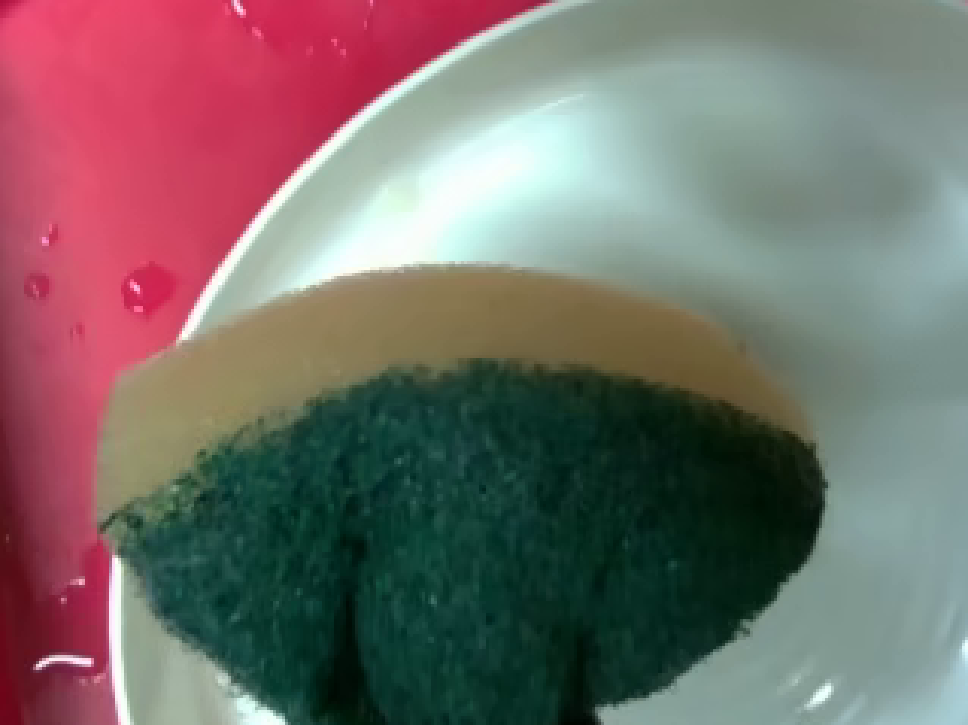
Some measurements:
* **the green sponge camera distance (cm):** 7.1
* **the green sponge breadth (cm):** 3.9
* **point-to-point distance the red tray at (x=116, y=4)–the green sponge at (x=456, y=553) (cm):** 10.5
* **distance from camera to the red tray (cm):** 13.7
